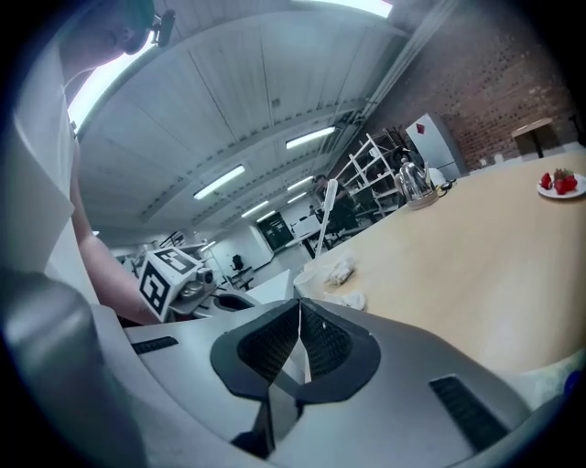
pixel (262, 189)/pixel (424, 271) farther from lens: pixel (262, 189)
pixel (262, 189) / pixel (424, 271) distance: 4.80 meters
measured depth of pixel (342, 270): 0.36 meters
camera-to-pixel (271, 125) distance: 2.23 meters
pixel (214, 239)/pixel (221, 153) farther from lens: pixel (214, 239)
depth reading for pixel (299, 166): 4.35 meters
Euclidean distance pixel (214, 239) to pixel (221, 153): 3.54 meters
